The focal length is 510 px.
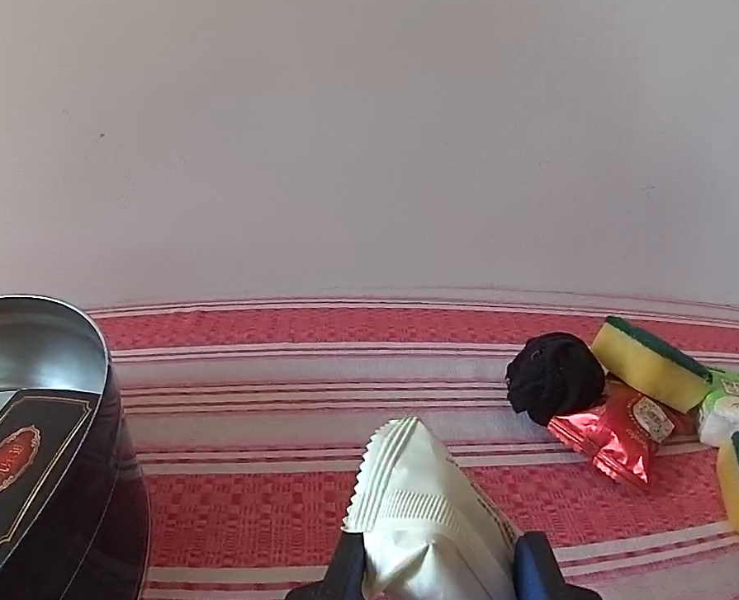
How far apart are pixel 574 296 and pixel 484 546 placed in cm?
36.7

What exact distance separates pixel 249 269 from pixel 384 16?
8.34 inches

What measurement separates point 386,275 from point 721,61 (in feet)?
1.200

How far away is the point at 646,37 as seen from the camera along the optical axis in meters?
0.333

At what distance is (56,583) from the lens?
0.107 m

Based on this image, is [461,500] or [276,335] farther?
[276,335]

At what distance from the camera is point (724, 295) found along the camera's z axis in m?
0.455

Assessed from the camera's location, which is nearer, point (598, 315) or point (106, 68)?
point (106, 68)

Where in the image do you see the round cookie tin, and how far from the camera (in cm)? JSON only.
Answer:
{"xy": [45, 588], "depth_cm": 10.2}

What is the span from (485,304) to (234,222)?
20.2 cm

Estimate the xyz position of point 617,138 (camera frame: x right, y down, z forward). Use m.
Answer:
(0.197, -0.144, 0.372)

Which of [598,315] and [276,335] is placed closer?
[276,335]

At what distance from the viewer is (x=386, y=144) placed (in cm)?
35.9

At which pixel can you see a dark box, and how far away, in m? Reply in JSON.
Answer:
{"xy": [4, 480], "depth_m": 0.128}

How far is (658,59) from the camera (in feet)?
1.123

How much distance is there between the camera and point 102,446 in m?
0.147

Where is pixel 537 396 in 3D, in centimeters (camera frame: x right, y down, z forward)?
(8.3, 4.7, 23.9)

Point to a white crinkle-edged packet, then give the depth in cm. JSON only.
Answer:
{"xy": [434, 547], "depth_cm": 8.8}

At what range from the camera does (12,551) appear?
0.305ft

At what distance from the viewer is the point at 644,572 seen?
6.37 inches
